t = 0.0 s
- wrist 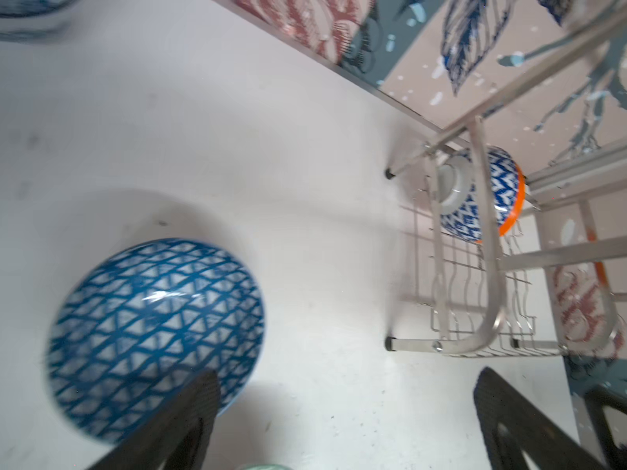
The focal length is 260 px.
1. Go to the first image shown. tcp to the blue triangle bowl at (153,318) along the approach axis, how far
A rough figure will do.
Estimated 9 cm.
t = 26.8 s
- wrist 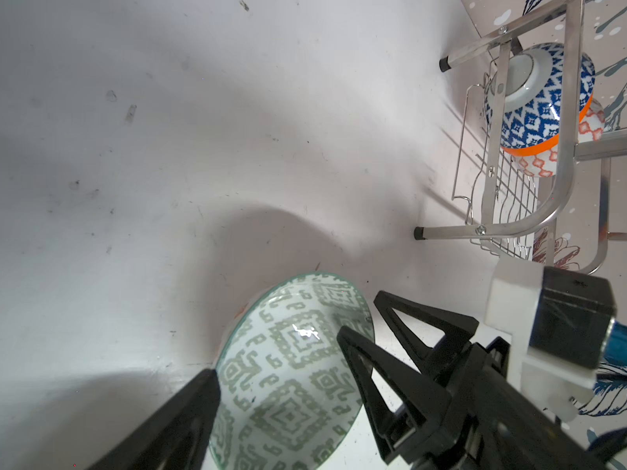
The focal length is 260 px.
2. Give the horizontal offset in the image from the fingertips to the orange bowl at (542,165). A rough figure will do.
That's 28 cm right.
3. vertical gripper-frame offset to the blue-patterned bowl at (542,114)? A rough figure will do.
About 6 cm up.
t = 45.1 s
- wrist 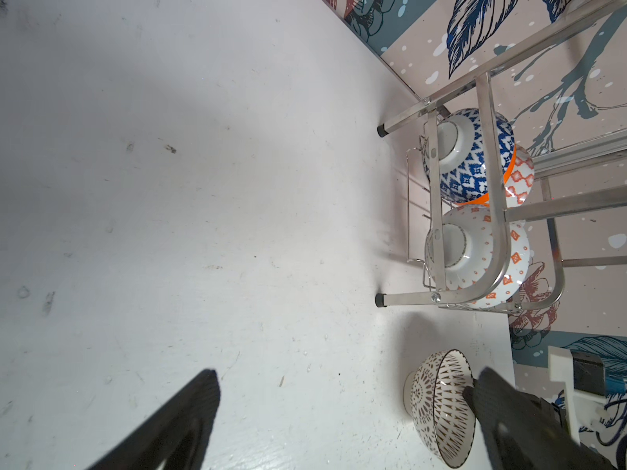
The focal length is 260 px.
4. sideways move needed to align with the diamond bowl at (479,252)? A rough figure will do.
Looks like 14 cm right.
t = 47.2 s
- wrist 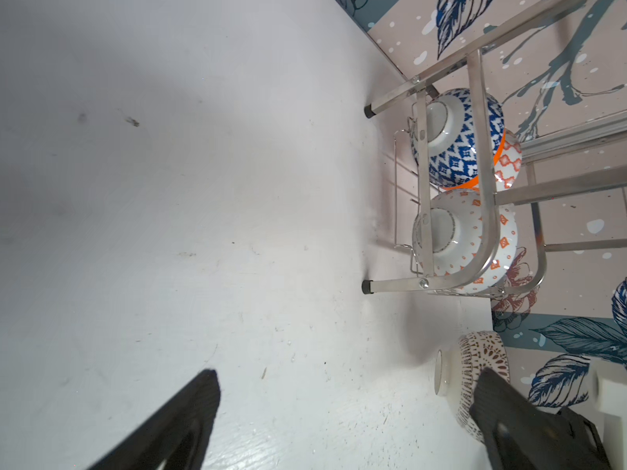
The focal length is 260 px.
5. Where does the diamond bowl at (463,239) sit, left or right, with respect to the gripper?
My answer: right.
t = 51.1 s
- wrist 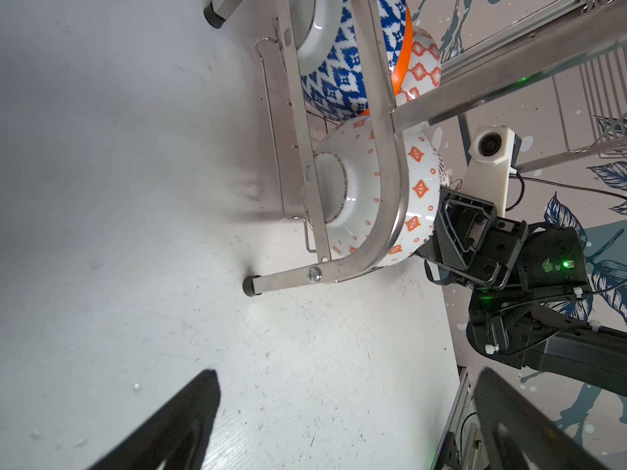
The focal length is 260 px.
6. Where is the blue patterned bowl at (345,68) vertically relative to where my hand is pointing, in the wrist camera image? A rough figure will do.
10 cm up in the wrist view.
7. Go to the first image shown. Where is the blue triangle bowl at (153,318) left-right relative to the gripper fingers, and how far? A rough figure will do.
Close to 14 cm left.
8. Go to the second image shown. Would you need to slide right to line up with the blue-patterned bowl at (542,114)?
yep
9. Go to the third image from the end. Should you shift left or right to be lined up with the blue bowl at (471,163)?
Easy: right.
